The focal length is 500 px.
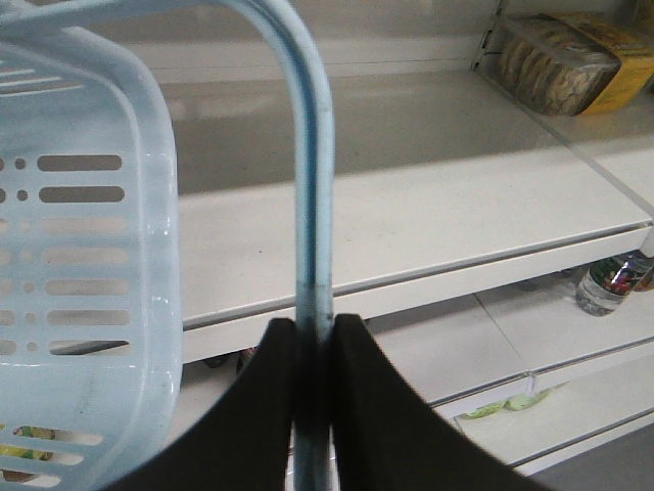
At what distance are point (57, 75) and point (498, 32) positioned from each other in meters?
0.61

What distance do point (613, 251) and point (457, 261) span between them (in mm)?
180

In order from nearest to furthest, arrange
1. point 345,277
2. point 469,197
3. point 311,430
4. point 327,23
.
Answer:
1. point 311,430
2. point 345,277
3. point 469,197
4. point 327,23

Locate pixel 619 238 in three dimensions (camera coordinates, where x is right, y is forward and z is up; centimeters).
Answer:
(29.5, 48.6, -1.3)

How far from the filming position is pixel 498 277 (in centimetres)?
44.5

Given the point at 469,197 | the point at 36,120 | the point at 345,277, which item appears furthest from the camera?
the point at 469,197

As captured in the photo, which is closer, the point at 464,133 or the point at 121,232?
the point at 121,232

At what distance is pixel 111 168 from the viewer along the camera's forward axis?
0.26 meters

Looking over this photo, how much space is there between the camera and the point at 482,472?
0.200 feet

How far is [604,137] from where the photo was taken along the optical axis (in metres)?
0.64

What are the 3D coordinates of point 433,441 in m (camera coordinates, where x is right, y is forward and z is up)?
(0.016, 0.068, -0.029)

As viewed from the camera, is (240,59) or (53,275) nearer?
(53,275)

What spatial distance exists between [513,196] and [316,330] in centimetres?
46.4

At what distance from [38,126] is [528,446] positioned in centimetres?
86.4

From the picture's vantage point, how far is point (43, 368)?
27.0cm

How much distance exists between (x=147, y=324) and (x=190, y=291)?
0.10 m

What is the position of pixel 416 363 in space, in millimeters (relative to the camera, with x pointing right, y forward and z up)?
(144, 706, -194)

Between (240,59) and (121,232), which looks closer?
(121,232)

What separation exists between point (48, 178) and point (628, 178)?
0.59 metres

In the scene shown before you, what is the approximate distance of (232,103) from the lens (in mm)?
549

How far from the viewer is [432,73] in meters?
0.67

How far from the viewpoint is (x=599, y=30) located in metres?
0.65

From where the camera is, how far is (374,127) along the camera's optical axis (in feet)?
1.86
